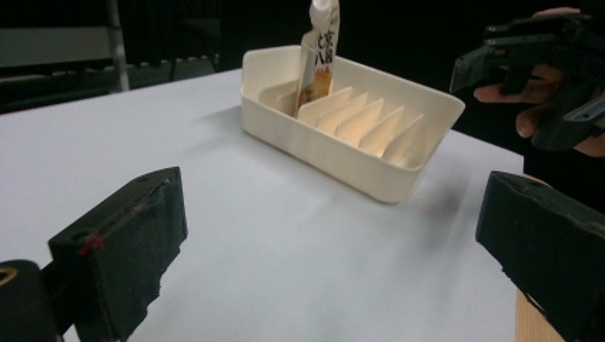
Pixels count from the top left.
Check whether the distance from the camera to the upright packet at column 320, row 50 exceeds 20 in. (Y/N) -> N
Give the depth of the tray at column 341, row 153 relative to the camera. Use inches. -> 12.2 in
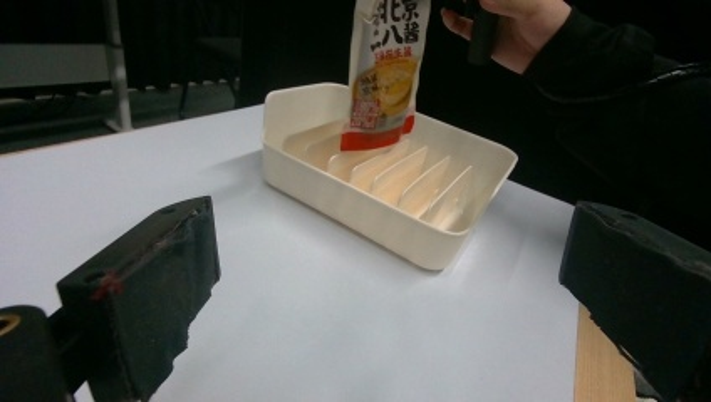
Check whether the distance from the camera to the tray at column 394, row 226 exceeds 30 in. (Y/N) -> N
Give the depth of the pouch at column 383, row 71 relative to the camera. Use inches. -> 12.3 in
